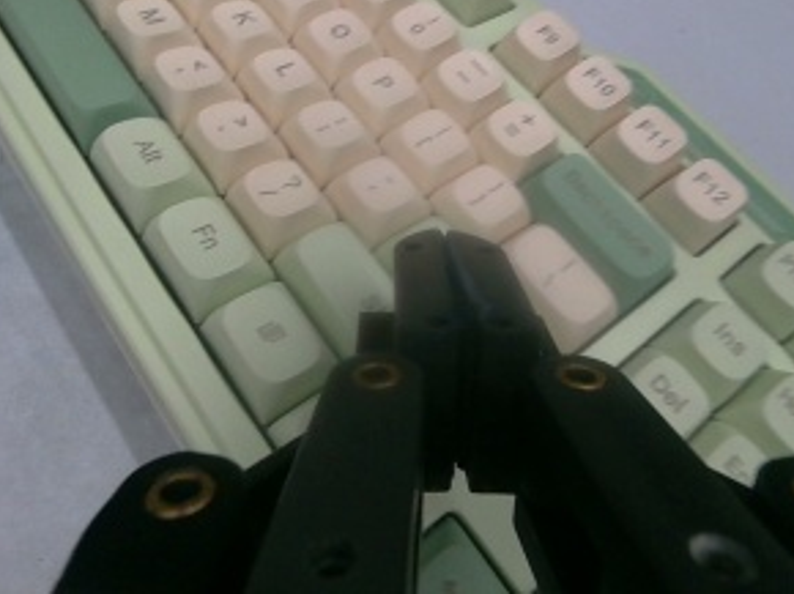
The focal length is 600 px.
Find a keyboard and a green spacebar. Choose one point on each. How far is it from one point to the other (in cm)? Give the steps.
Keyboard: at (275, 102), depth ≈ 13.5 cm
Green spacebar: at (80, 72), depth ≈ 12.8 cm
Difference across the image ≈ 4.1 cm
Depth difference = 13.5 - 12.8 = 0.7 cm
Distance = √(difference across the image² + depth difference²) = √(4.1² + 0.7²) = 4.2 cm
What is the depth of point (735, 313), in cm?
12.5
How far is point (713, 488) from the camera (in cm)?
5.4
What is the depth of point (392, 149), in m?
0.137
